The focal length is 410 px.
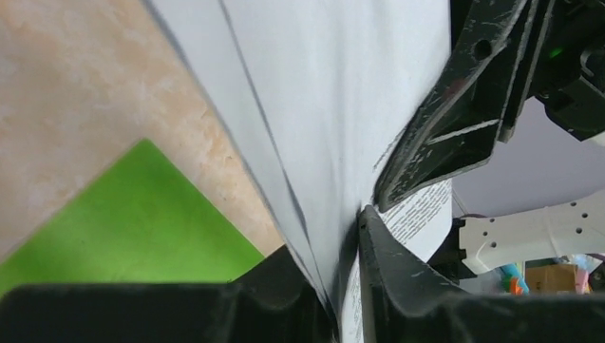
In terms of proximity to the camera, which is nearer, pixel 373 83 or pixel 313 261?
pixel 313 261

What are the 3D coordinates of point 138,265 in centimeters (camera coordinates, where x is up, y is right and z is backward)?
(-8.6, -15.0, -39.6)

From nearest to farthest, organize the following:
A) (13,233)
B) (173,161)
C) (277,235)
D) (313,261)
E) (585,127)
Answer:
1. (313,261)
2. (585,127)
3. (13,233)
4. (173,161)
5. (277,235)

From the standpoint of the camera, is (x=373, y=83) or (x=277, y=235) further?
(x=277, y=235)

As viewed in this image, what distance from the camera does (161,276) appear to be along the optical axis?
408 millimetres

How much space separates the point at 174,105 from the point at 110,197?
12.4 cm

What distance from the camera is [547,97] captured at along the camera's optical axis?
26.1cm

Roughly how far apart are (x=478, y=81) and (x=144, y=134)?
13.51 inches

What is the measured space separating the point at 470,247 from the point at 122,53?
48.0 centimetres

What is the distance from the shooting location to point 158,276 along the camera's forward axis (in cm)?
40.5

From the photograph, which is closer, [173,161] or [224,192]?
[173,161]

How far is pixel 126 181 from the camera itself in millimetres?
408

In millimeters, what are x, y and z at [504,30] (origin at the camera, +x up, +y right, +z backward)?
(59, 85, -163)

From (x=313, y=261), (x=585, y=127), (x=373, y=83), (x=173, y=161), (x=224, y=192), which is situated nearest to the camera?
(x=313, y=261)

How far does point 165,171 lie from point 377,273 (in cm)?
38.7

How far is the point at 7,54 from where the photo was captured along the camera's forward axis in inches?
14.37

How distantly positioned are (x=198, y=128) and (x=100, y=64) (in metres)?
0.115

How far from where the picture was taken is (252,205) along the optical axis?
1.660ft

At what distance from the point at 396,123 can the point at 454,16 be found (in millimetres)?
63

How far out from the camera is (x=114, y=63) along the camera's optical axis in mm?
429

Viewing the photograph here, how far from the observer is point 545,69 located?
0.260m

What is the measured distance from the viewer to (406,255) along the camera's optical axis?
0.309 ft

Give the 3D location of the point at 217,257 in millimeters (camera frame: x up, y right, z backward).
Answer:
(-92, -89, -454)
